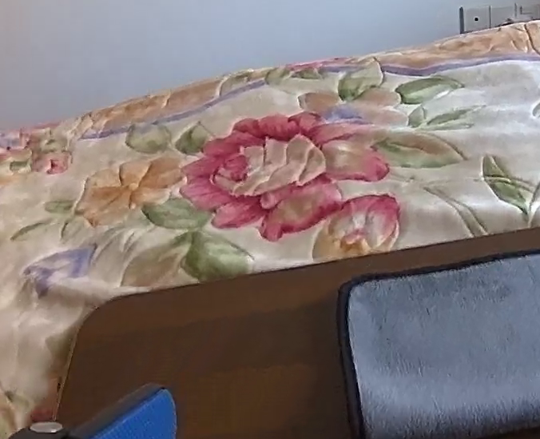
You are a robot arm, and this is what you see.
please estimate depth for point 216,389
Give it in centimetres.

It's 45.3 cm away.

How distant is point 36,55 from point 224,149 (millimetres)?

Around 1148 mm, point to point.

